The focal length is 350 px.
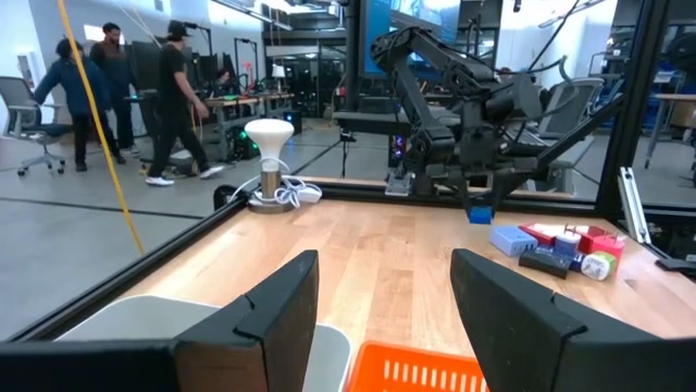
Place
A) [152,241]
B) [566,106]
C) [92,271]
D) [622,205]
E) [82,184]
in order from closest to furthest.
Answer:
1. [622,205]
2. [566,106]
3. [92,271]
4. [152,241]
5. [82,184]

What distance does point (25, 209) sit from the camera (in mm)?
3040

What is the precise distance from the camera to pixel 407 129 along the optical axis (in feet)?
3.709

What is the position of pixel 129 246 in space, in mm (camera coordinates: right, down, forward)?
(-1506, 319, 2385)

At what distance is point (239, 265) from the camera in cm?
50.1

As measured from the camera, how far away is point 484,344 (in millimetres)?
85

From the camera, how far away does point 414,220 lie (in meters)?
0.671

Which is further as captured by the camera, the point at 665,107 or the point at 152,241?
the point at 665,107

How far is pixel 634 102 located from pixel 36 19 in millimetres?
6172

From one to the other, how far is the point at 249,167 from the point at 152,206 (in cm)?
146.8

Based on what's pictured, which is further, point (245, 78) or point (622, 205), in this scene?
point (245, 78)

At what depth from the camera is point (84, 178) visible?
3986mm

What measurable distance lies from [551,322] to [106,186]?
14.693 ft

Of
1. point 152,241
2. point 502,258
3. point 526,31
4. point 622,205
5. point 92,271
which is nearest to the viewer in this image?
point 502,258

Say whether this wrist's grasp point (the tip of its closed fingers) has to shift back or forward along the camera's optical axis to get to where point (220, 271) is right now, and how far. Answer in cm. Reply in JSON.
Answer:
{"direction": "forward", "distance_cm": 37.4}

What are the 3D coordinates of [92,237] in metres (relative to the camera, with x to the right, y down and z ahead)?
(-1.855, 0.274, 2.511)

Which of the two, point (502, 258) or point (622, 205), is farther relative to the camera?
point (622, 205)

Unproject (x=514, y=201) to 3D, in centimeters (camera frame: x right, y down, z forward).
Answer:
(34.2, 0.5, 73.2)

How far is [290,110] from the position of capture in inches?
203.63

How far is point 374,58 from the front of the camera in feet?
2.626

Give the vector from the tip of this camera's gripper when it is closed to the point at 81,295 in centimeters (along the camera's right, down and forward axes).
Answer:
(-31.7, 9.0, 28.7)

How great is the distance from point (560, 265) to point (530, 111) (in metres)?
0.230

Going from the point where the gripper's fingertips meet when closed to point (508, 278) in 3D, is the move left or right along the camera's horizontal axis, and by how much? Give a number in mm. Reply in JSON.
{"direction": "right", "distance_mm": 27}

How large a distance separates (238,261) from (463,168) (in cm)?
39.8

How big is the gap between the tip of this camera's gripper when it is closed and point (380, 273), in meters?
0.383

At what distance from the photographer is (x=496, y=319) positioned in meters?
0.079

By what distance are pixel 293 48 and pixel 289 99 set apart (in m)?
0.749
